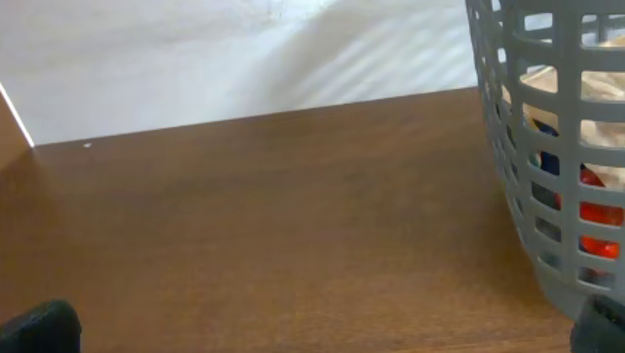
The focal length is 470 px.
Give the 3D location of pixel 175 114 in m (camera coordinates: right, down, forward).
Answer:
(-0.190, -0.087, 0.671)

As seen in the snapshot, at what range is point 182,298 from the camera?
376 millimetres

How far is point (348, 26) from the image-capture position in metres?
0.571

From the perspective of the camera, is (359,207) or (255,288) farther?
(359,207)

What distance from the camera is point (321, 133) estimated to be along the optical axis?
561mm

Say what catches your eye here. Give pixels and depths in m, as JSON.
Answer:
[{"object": "white backdrop", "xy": [211, 10], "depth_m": 0.585}]

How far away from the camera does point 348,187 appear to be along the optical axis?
454 mm

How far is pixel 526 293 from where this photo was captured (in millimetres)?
302

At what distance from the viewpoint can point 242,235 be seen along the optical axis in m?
0.426

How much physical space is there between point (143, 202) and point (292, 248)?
0.206 meters

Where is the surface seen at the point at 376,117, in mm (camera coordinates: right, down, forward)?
(78, -72, 569)

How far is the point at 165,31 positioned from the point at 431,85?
1.138 ft

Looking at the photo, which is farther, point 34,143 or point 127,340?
point 34,143

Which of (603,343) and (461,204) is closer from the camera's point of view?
(603,343)

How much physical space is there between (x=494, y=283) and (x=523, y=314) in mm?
31

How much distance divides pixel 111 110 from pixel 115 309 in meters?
0.382

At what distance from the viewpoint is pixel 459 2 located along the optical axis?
0.536m

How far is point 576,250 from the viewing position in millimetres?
234
